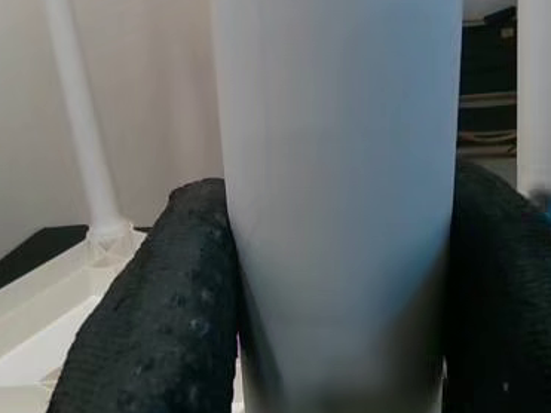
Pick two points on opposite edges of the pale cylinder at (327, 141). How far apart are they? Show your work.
Actual size: about 2.8 cm
Endpoints: (223, 141), (455, 141)
Apparent size = 455 - 223 = 232 px
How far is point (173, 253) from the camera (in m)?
0.071
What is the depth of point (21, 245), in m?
0.703
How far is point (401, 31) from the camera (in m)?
0.065
